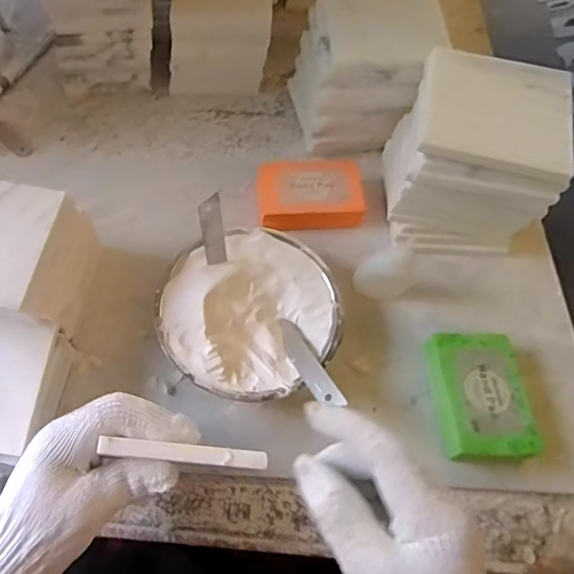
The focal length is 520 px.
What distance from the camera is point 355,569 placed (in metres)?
0.274

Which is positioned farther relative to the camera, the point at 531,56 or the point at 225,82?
the point at 531,56

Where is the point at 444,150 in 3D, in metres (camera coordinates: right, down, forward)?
(0.106, -0.098, 0.399)

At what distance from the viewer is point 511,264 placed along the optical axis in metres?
0.523

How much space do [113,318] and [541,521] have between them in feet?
1.222

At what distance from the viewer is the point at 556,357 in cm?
49.9

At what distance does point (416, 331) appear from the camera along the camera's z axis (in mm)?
487

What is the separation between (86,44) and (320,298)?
0.357 meters

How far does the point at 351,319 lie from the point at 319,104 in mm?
203

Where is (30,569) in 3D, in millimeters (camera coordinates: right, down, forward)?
(-145, 159, 276)

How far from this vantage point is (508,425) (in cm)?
43.2

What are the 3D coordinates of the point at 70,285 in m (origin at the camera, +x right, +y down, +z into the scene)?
(-0.179, -0.001, 0.401)

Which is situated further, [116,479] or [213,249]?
[213,249]

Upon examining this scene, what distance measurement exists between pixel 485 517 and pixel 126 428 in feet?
0.952

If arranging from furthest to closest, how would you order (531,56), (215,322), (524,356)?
(531,56), (524,356), (215,322)

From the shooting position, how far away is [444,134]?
393 millimetres

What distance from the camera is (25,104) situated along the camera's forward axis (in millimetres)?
551

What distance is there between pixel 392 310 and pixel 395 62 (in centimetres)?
21.6

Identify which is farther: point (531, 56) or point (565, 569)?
point (531, 56)

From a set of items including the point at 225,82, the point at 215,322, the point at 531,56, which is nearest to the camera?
the point at 215,322

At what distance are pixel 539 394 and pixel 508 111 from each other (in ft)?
0.773

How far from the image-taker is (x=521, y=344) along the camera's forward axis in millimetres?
503

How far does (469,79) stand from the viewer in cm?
40.7
